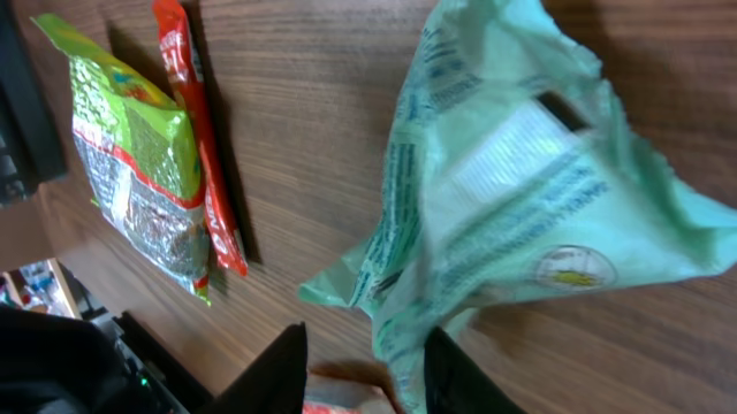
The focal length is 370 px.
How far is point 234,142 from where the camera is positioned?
0.20 metres

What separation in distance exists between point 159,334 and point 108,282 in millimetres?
152

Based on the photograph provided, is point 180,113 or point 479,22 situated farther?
point 180,113

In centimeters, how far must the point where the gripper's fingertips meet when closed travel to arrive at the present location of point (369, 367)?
11.2

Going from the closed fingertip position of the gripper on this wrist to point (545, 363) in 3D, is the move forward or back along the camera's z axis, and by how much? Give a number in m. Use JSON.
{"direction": "forward", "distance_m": 0.033}

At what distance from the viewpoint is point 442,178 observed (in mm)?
79

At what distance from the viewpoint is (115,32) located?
245 millimetres

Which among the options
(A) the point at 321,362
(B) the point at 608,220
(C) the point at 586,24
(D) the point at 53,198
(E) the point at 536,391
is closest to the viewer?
(B) the point at 608,220

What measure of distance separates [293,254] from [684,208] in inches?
6.61

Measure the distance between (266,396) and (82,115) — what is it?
0.896 feet

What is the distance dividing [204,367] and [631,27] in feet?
1.41

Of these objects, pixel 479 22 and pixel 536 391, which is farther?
pixel 536 391

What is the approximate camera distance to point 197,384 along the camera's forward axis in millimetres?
420

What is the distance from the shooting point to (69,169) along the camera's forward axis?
447mm

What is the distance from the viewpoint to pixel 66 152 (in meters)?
0.43

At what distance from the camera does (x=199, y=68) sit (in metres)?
0.19

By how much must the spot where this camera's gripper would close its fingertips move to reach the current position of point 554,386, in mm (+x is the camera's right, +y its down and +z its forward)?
(66, 28, 34)

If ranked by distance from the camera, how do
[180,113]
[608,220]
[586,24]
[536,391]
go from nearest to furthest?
1. [608,220]
2. [586,24]
3. [536,391]
4. [180,113]

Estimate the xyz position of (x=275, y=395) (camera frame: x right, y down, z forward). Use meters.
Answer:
(-0.016, 0.034, 0.066)

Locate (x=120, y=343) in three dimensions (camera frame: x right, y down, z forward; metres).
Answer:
(-0.324, 0.182, 0.489)

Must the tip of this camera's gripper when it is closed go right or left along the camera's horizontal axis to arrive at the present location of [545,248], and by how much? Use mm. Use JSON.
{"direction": "right", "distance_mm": 36}

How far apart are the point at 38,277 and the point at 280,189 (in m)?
2.10

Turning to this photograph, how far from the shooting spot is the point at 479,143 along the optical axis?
7.4 cm

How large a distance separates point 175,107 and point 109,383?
0.498 feet

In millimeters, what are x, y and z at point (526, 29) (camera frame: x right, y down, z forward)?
(34, -38, 79)

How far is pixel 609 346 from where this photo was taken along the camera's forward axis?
11.2cm

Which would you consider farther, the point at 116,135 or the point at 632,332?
the point at 116,135
